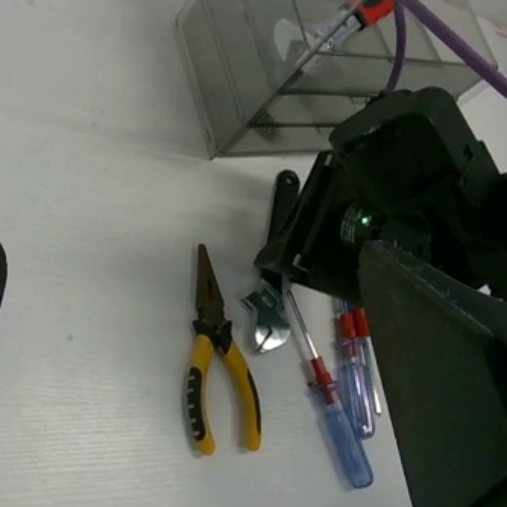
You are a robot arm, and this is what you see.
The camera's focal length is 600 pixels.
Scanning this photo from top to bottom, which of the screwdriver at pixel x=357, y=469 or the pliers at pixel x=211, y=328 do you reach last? The screwdriver.
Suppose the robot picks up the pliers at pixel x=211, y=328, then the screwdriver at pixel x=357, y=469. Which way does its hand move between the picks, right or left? Right.
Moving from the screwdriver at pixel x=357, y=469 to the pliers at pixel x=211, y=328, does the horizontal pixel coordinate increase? No.
